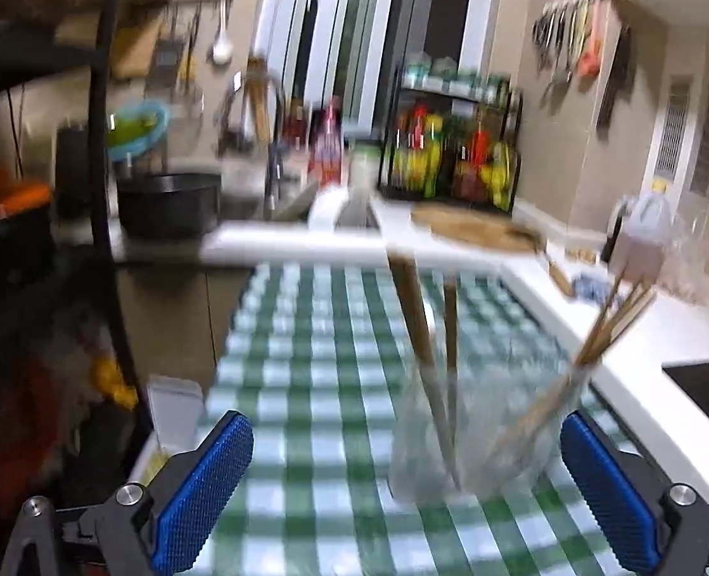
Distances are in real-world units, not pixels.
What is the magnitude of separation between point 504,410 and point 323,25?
1.332 meters

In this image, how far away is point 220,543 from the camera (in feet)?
0.810

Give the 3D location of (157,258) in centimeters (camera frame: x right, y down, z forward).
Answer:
(-39.3, -6.1, 70.4)

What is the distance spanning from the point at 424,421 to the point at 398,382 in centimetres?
19.9

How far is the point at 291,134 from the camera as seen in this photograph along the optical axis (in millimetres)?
1182

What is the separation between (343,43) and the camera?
3.769 feet

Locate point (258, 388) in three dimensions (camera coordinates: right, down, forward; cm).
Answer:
(-11.3, 11.3, 42.9)

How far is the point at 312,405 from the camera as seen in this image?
1.348ft

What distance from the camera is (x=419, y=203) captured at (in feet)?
3.665

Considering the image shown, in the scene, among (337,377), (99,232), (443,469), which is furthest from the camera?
(99,232)

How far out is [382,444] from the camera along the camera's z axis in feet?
1.204

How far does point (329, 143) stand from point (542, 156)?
62.5 centimetres

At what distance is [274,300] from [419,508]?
41.4 centimetres

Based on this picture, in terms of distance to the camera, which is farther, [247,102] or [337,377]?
[247,102]

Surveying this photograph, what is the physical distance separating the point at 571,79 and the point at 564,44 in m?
0.121

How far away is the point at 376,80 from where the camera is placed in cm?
120.1

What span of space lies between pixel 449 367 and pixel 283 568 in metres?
0.199

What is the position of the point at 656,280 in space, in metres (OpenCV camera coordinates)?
(0.715, -0.026, 0.730)

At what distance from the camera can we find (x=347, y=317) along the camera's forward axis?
0.593 m

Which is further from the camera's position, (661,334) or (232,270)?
(232,270)

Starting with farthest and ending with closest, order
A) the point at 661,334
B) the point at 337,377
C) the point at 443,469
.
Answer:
the point at 661,334
the point at 337,377
the point at 443,469

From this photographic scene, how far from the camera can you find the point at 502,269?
75.0 cm
